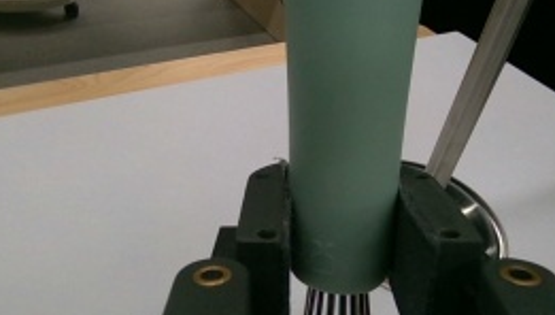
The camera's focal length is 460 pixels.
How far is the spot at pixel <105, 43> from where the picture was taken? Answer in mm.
It's about 1782 millimeters away.
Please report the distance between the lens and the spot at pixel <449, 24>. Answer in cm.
Roughly 164.5 centimeters.
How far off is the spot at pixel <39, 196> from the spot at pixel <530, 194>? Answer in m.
Close to 0.412 meters.
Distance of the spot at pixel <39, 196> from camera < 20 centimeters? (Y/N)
N
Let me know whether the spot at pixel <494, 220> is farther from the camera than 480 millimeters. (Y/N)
N
